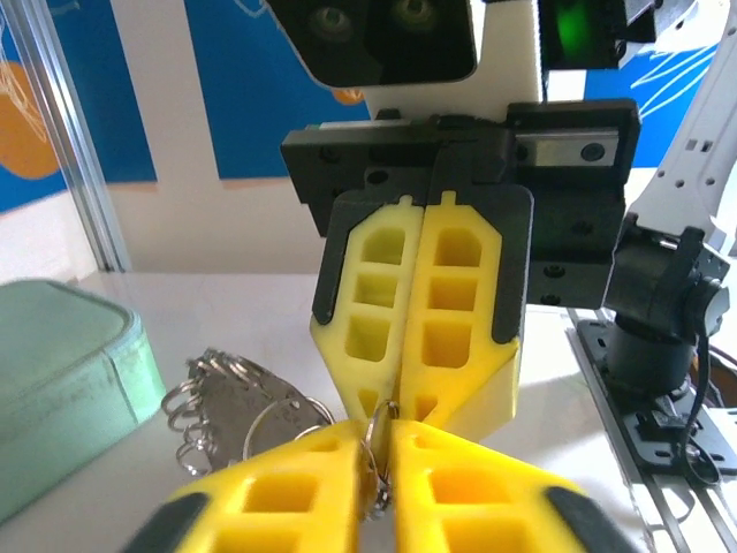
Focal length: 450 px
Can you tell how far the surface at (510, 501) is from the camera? 6.4 cm
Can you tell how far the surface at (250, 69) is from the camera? 65.1 cm
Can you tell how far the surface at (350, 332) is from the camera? 10.9 cm
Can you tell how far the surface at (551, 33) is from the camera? 19.7 cm
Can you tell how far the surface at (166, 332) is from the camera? 55.4 cm
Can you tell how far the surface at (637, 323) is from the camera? 36.4 cm
